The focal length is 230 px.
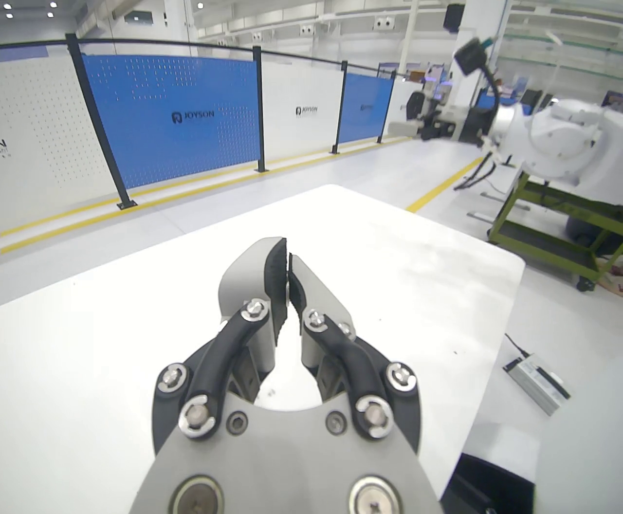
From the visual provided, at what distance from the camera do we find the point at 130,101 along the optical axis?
5.267ft

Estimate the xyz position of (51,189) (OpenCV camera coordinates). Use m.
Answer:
(-1.720, -0.500, 1.526)

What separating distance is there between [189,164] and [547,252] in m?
2.943

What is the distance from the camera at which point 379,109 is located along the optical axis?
12.393 feet

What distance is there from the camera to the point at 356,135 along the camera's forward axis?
3719 millimetres

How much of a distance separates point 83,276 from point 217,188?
1976 millimetres

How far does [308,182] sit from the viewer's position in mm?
2470

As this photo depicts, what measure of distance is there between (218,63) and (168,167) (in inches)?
38.73

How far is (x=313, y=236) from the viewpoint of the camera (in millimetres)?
559

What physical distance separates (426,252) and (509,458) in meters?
0.471

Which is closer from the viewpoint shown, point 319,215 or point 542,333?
point 319,215

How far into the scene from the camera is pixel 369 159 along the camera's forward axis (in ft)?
10.682

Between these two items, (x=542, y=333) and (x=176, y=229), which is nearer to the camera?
(x=542, y=333)

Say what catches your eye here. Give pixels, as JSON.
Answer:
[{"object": "green cart", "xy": [544, 229]}]

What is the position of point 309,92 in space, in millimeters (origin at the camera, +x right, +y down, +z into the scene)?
(182, -1991, 2713)

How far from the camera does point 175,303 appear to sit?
0.380m

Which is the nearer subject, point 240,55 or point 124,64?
point 124,64

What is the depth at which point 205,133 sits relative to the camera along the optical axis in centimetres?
209.7
